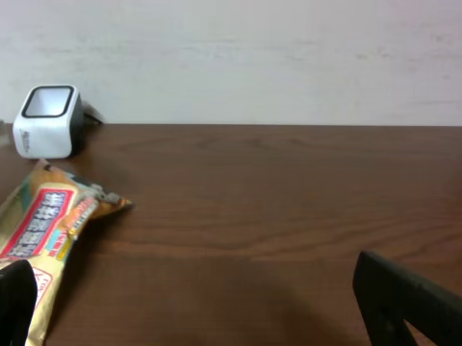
(1) How far is the packet laterally from where the fingertips are? Round it.
Solution: I'd say 15 centimetres left.
(2) Robot, how far forward along the approach axis is the packet from your fingertips? Round it.
Solution: That'd be 18 centimetres.
